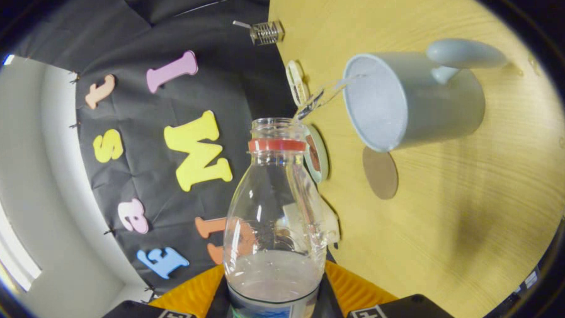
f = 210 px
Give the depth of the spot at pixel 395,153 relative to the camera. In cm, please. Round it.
That's 29 centimetres.
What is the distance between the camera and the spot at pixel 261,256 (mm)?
Estimated at 88 millimetres.
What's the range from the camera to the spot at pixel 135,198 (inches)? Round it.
Looks like 38 inches.
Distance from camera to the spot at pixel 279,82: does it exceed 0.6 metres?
Yes.
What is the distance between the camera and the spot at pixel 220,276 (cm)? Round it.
Estimated at 10 centimetres.
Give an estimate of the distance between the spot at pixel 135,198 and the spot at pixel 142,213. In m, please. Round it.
roughly 0.11 metres
